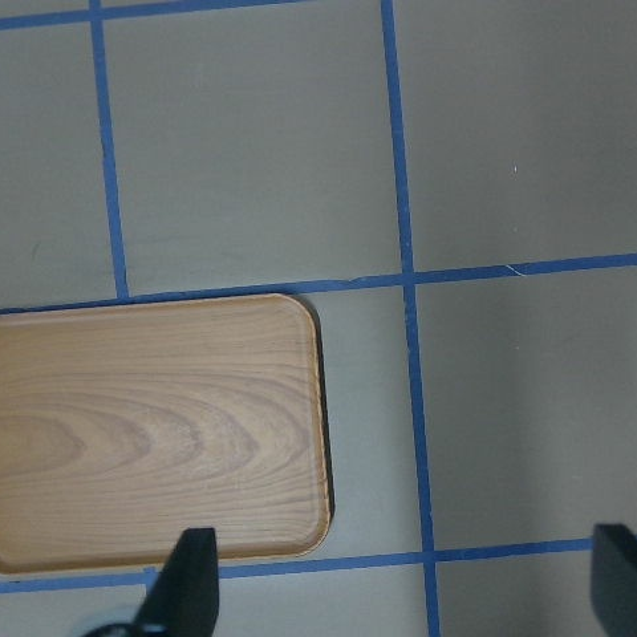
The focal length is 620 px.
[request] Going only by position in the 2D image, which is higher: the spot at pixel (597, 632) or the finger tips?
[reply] The finger tips.
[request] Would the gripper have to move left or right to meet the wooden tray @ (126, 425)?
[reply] left
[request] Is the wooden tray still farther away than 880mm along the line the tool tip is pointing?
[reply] No.
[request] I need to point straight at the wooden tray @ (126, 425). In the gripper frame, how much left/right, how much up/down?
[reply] Left by 210mm, down by 74mm.
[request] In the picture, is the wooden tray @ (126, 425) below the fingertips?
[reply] No.
